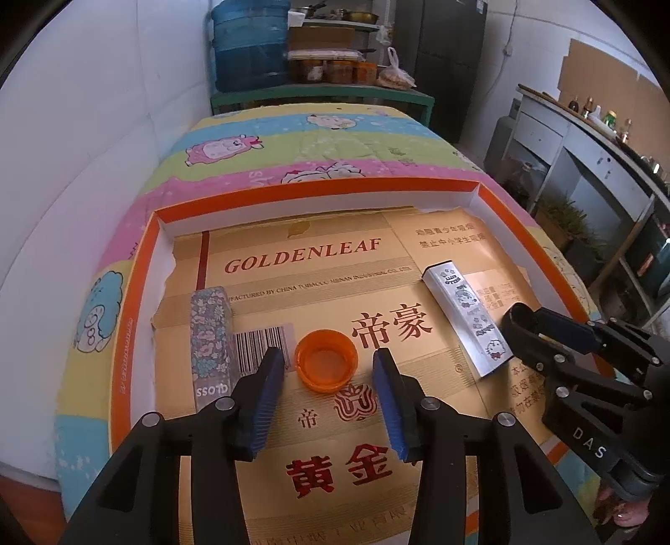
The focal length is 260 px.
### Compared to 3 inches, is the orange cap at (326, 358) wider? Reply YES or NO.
NO.

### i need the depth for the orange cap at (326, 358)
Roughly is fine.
About 0.13 meters.

